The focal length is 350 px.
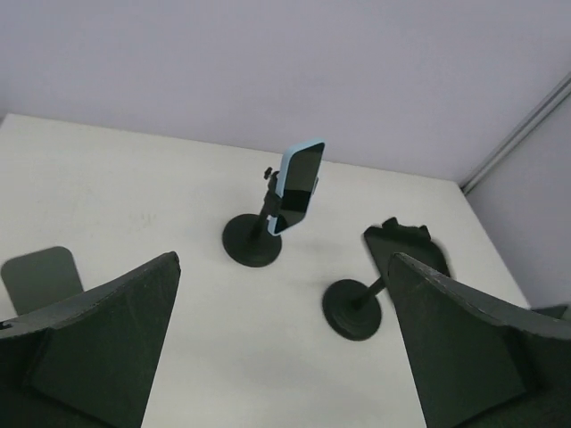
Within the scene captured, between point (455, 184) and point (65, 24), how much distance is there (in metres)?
0.975

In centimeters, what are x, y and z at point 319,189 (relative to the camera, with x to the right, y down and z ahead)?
(7.4, -6.9, 80.2)

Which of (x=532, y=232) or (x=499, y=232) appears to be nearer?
(x=532, y=232)

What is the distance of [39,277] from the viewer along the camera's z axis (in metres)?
0.385

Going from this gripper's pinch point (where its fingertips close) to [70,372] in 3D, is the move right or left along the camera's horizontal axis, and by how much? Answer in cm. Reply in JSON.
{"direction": "left", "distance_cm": 4.6}

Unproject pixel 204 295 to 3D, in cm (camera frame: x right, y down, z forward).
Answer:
(-13.2, 12.1, 55.8)

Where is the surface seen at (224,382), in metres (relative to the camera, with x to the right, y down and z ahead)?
(-0.088, 0.228, 0.487)

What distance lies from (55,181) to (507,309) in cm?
69.6

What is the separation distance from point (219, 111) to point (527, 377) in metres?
0.732

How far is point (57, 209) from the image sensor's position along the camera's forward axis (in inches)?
22.50

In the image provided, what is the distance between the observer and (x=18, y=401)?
0.064 metres

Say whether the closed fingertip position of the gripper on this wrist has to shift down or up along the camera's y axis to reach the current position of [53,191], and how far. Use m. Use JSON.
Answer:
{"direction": "up", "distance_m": 0.065}

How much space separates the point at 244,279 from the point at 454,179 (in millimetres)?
743

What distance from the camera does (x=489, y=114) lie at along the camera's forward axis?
83.9cm

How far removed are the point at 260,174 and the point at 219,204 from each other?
137mm

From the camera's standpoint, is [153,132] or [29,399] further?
[153,132]

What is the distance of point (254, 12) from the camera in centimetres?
58.1

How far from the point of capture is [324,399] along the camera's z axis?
0.516 metres

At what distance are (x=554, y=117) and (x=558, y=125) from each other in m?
0.022

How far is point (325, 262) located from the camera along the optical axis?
676mm

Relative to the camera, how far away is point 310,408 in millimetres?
501

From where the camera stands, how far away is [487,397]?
3.08 inches

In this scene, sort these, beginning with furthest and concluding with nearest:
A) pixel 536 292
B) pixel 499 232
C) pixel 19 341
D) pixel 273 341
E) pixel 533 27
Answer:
pixel 499 232 → pixel 536 292 → pixel 533 27 → pixel 273 341 → pixel 19 341

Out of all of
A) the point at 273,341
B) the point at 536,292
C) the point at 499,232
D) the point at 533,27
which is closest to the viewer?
the point at 273,341

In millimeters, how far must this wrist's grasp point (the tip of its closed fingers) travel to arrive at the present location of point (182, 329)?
422

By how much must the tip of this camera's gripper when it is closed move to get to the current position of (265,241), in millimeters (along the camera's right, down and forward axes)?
(-39, 22, 493)

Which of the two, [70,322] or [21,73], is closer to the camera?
[70,322]
